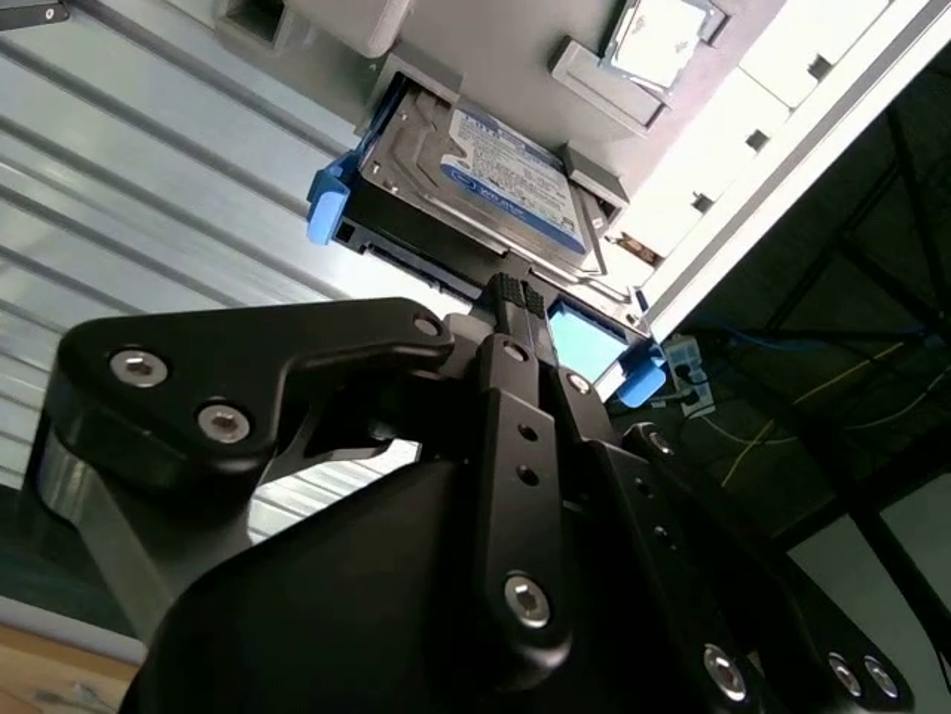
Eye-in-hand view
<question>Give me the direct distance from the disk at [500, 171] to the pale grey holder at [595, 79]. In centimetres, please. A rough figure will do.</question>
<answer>9 centimetres.</answer>
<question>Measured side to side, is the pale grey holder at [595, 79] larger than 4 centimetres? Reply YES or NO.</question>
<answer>NO.</answer>
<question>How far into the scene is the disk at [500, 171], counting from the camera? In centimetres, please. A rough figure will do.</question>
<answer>22 centimetres.</answer>
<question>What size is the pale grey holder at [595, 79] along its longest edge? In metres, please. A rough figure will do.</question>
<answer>0.06 metres.</answer>
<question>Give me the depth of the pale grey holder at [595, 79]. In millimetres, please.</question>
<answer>270 millimetres.</answer>
